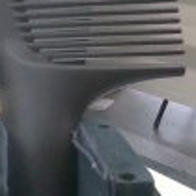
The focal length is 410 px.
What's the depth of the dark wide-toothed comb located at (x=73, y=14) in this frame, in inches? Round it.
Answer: 4
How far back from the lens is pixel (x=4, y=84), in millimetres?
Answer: 91
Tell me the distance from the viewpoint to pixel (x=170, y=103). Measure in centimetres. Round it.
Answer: 218
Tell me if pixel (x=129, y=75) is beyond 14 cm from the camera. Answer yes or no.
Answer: no
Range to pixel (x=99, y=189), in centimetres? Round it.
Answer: 8
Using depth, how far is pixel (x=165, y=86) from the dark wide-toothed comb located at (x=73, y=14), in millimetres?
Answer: 1491
